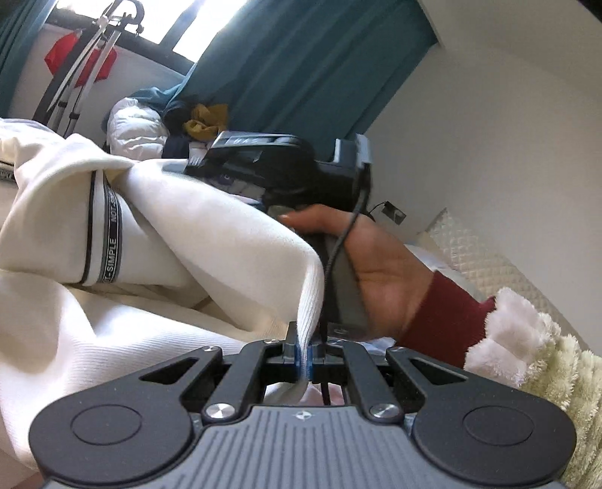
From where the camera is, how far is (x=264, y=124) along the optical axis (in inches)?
64.07

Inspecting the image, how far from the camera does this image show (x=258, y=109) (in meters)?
1.53

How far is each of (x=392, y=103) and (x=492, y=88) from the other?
2.880 feet

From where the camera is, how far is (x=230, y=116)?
1.45 meters

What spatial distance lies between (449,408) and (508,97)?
92.63 inches

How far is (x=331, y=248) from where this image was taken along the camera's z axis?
18.2 centimetres

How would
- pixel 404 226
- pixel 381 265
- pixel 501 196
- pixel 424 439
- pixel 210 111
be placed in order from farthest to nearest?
pixel 404 226 → pixel 501 196 → pixel 210 111 → pixel 381 265 → pixel 424 439

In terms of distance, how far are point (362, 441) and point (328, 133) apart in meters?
2.17

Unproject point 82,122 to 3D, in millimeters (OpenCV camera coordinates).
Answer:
(-1069, -676, 914)

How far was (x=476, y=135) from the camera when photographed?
1556 millimetres

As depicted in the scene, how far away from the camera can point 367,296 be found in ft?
0.57

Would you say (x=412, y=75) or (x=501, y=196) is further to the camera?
(x=412, y=75)

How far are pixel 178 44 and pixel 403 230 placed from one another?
1844mm

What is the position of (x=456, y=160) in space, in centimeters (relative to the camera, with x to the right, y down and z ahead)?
(103.5, -69.3, 163.4)

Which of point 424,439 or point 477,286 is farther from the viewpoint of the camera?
point 477,286

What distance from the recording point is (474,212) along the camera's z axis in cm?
152.1

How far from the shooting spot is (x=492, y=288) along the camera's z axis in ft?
4.26

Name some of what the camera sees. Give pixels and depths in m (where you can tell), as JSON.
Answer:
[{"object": "fluffy sleeve", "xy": [546, 361]}, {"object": "cream garment", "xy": [211, 233]}, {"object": "white duvet", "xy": [132, 120], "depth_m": 0.843}]
